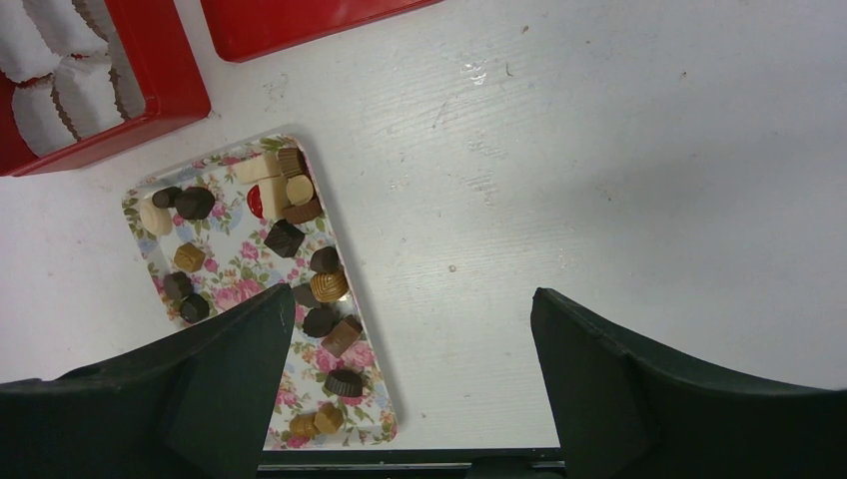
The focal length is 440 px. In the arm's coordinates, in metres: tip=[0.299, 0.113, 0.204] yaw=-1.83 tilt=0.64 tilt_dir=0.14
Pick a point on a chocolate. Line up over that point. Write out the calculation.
Chocolate: at (284, 239)
Where the gripper would land: (488, 192)
Error right in the image: about -0.171 m
Error up in the image: about -0.046 m
Image right, in the arm's axes = (cos(yaw), sin(yaw)) = (cos(-1.83), sin(-1.83)) = (-0.256, -0.967)
Image up, in the arm's axes = (-sin(yaw), cos(yaw)) = (0.967, -0.256)
Move = error right * image right + error up * image up = -0.171 * (-0.256, -0.967) + (-0.046) * (0.967, -0.256) = (-0.001, 0.177) m
Goal = tip + move = (0.299, 0.113) + (-0.001, 0.177) = (0.298, 0.290) m
Distance to move = sqrt((-0.001)^2 + 0.177^2) = 0.177 m
Lined up already (within 0.02 m)? 0.177 >= 0.02, so no
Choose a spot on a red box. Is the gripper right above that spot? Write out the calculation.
Red box: at (148, 25)
Where the gripper would land: (488, 192)
Error right in the image: about -0.257 m
Error up in the image: about 0.123 m
Image right, in the arm's axes = (cos(yaw), sin(yaw)) = (cos(-1.83), sin(-1.83)) = (-0.256, -0.967)
Image up, in the arm's axes = (-sin(yaw), cos(yaw)) = (0.967, -0.256)
Move = error right * image right + error up * image up = -0.257 * (-0.256, -0.967) + 0.123 * (0.967, -0.256) = (0.185, 0.217) m
Goal = tip + move = (0.299, 0.113) + (0.185, 0.217) = (0.484, 0.330) m
Distance to move = sqrt(0.185^2 + 0.217^2) = 0.285 m
Lined up (within 0.02 m)? 0.285 >= 0.02, so no
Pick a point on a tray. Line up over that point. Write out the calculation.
Tray: at (242, 268)
Where the gripper would land: (488, 192)
Error right in the image: about -0.228 m
Error up in the image: about -0.083 m
Image right, in the arm's axes = (cos(yaw), sin(yaw)) = (cos(-1.83), sin(-1.83)) = (-0.256, -0.967)
Image up, in the arm's axes = (-sin(yaw), cos(yaw)) = (0.967, -0.256)
Move = error right * image right + error up * image up = -0.228 * (-0.256, -0.967) + (-0.083) * (0.967, -0.256) = (-0.022, 0.242) m
Goal = tip + move = (0.299, 0.113) + (-0.022, 0.242) = (0.277, 0.355) m
Distance to move = sqrt((-0.022)^2 + 0.242^2) = 0.243 m
Lined up already (within 0.02 m)? 0.243 >= 0.02, so no
